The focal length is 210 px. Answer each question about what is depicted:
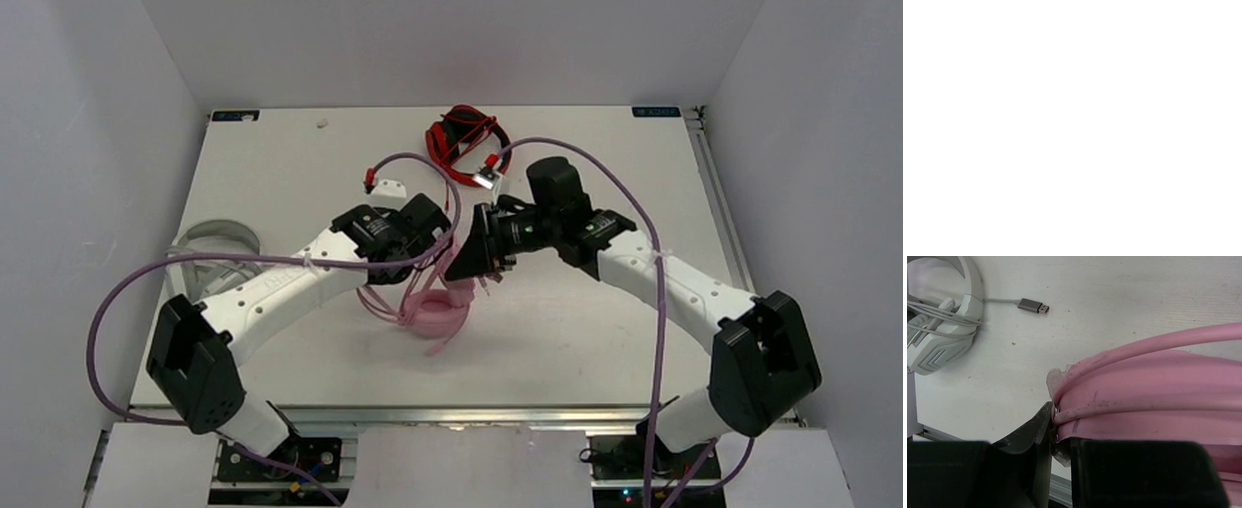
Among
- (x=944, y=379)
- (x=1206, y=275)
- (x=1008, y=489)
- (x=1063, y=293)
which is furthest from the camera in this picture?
(x=944, y=379)

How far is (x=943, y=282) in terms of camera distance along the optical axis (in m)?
0.358

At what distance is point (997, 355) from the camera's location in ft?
1.138

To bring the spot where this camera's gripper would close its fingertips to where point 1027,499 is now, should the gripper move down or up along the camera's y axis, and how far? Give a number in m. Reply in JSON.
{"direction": "down", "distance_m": 0.023}

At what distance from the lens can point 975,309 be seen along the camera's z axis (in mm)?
309

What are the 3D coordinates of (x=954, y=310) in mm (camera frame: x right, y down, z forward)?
(-170, -108, 298)

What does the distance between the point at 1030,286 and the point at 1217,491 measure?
32.6 centimetres

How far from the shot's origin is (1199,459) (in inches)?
1.27

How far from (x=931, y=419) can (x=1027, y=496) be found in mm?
473

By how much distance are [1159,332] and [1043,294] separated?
169mm

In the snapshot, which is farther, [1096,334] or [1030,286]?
[1030,286]

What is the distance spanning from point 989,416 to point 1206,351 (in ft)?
1.156

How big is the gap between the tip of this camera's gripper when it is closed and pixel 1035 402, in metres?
0.195

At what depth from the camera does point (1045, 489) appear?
9.7cm

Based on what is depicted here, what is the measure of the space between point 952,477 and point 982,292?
0.353 metres

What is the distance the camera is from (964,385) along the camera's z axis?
38.8 centimetres

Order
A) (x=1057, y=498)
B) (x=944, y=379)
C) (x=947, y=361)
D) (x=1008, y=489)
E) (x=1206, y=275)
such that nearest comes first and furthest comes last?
(x=1008, y=489) → (x=1206, y=275) → (x=947, y=361) → (x=1057, y=498) → (x=944, y=379)

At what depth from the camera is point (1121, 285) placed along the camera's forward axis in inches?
10.16

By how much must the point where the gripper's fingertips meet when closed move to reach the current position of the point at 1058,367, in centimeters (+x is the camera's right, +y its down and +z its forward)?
(-1.3, -4.1, 16.1)

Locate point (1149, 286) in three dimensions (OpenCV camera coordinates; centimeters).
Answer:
(9.5, -11.8, 24.7)

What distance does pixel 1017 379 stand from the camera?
13.44 inches

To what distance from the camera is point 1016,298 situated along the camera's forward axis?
0.314m

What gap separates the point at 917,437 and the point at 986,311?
35.3 cm

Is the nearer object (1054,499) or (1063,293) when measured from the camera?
(1063,293)

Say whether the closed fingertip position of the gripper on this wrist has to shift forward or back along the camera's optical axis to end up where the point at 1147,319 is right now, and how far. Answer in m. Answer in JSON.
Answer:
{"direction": "forward", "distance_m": 0.105}

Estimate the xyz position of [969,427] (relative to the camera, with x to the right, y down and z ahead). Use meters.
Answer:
(-0.201, 0.087, 0.405)
